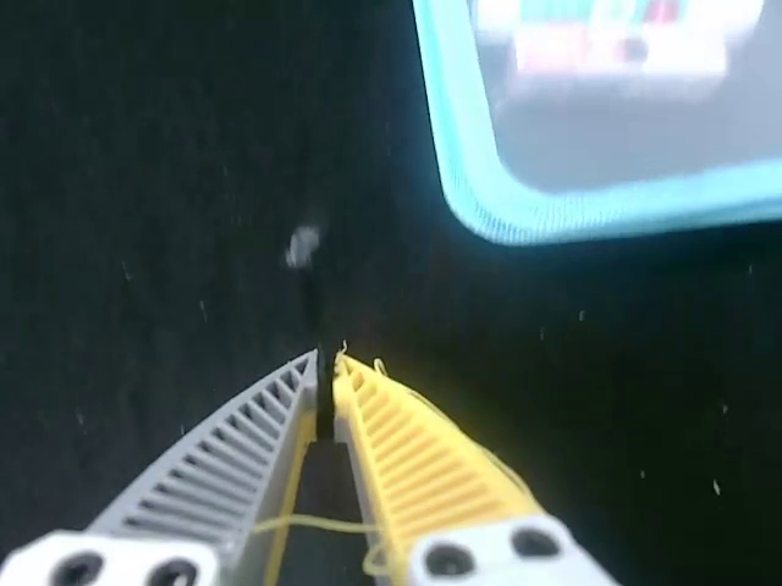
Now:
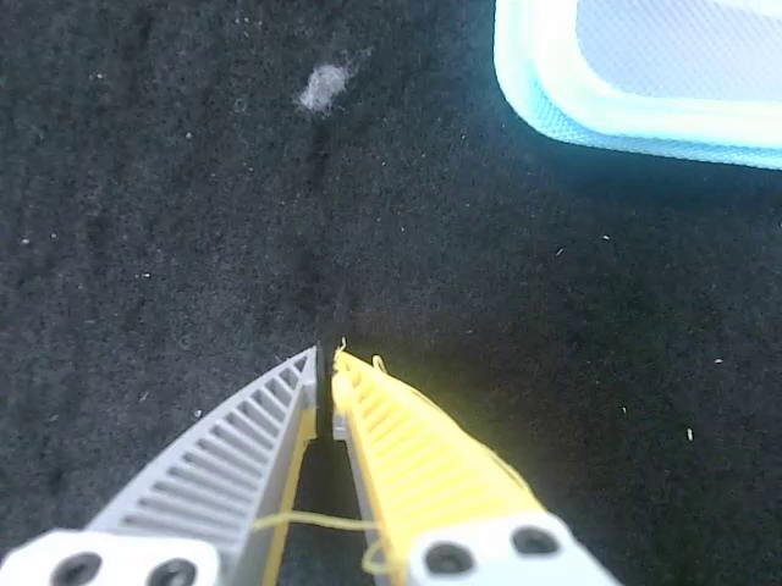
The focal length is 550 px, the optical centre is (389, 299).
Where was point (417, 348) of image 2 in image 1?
hidden
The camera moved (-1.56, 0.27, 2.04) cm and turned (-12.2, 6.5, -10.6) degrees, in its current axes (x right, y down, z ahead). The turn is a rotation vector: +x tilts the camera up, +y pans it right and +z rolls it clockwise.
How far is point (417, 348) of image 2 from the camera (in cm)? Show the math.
Match in image 1: hidden, so can't triangulate
Depth by eye ≈ 15.2 cm
